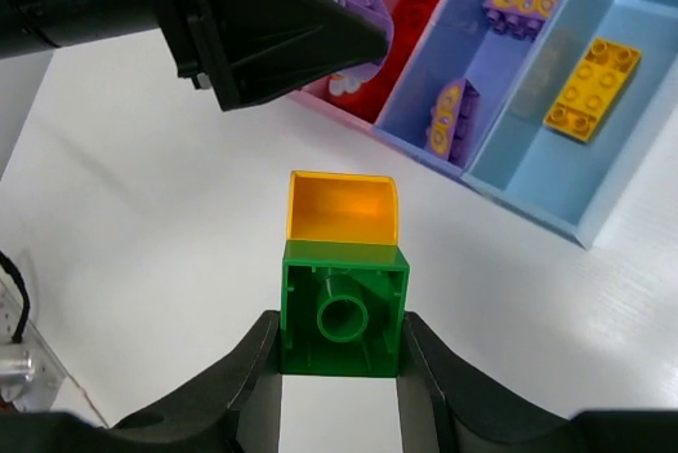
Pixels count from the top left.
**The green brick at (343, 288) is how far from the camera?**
About 12.6cm

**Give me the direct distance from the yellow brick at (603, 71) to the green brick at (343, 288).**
About 28.3cm

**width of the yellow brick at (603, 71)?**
About 3.2cm

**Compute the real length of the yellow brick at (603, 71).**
About 6.4cm

